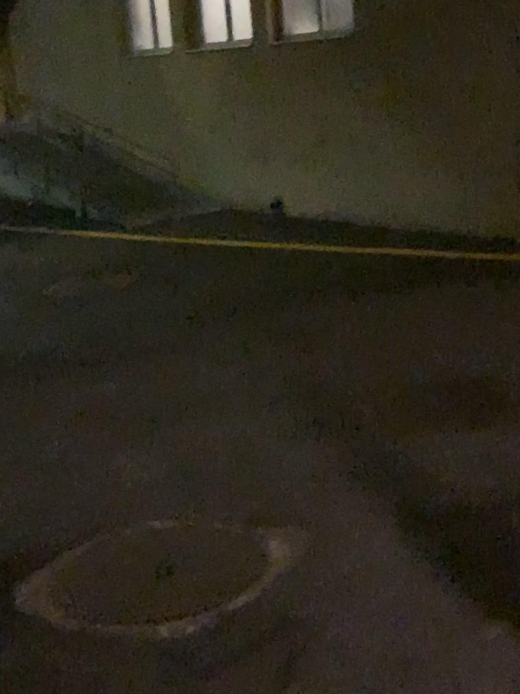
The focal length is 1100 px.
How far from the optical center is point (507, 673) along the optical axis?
2.73 meters

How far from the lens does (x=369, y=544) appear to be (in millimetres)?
3531

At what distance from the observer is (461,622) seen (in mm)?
2994

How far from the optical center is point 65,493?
14.0 feet

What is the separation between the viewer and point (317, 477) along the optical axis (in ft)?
13.7

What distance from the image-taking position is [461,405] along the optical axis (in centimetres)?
496

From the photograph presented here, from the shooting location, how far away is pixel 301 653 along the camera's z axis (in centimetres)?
289

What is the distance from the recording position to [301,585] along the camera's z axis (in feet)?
10.7

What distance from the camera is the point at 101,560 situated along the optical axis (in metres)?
3.60
